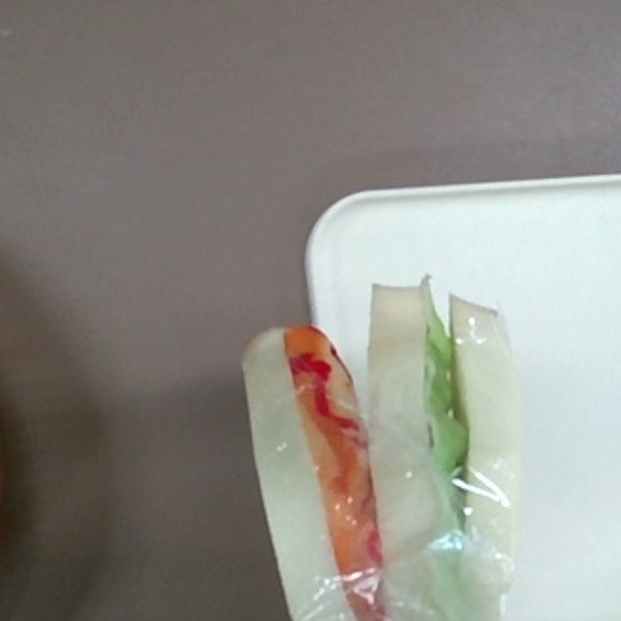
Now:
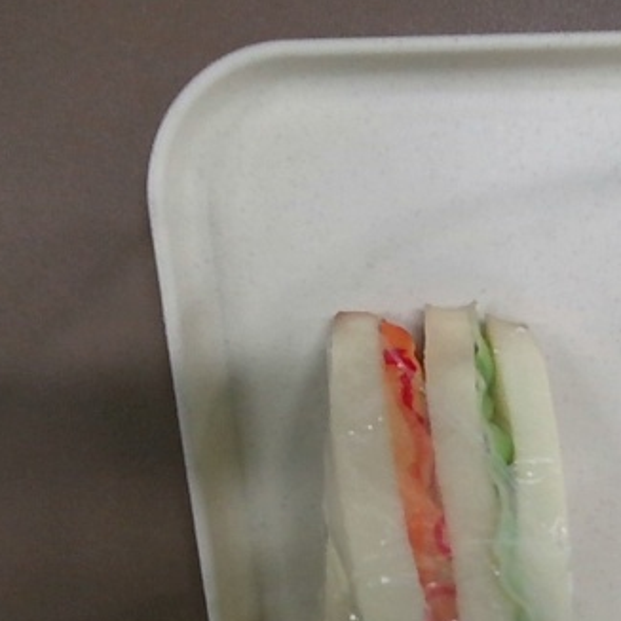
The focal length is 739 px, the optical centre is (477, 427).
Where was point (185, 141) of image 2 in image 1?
[321, 235]
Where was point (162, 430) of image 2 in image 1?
hidden
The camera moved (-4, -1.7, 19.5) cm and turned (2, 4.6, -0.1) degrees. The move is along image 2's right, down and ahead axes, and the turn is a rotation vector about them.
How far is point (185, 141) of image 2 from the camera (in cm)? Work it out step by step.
Match in image 1: (321, 235)
Lens distortion: small
With the camera's turn undone = (321, 235) rotated by (-2, -4.6, 0.1) degrees = (260, 258)
Shift in y = 258 − 141 = 117 px
Pixels from centre = 258 − 427 = -169 px
Depth = (focal length × move down − pixels from centre × move ahead) ÷ shift = (739 × (-1.7) − (-169) × 19.5) ÷ 117 = (-1256.3 − (-3295.5)) ÷ 117 = 2039.2 ÷ 117 = 17.4 cm
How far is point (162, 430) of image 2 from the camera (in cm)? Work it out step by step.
Match in image 1: hidden, so can't triangulate
Estimated depth ≈ 19.1 cm
